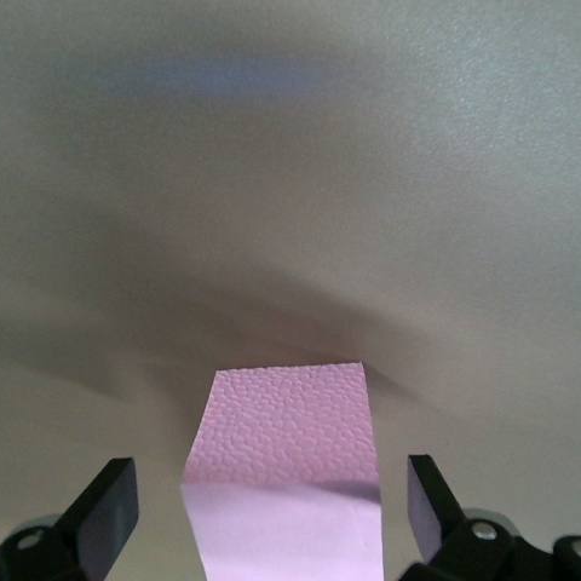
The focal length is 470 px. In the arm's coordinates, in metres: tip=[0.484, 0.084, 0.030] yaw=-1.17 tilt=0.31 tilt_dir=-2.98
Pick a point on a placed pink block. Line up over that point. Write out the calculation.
Placed pink block: at (281, 487)
Where the gripper would land: (273, 462)
Error right in the image ≈ 0.006 m
Error up in the image ≈ 0.018 m (measured in the arm's xy plane; from this camera angle, the point appears below the landing spot)
Image right, in the arm's axes = (cos(yaw), sin(yaw)) = (cos(-1.17), sin(-1.17)) = (0.390, -0.921)
Image up, in the arm's axes = (-sin(yaw), cos(yaw)) = (0.921, 0.390)
Move = error right × image right + error up × image up = 0.006 × (0.390, -0.921) + 0.018 × (0.921, 0.390) = (0.019, 0.001) m
Target = tip + move = (0.484, 0.084) + (0.019, 0.001) = (0.503, 0.085) m
Distance to move = √(0.019² + 0.001²) = 0.019 m
Lined up before the move (within 0.02 m)? 0.019 < 0.02, so yes
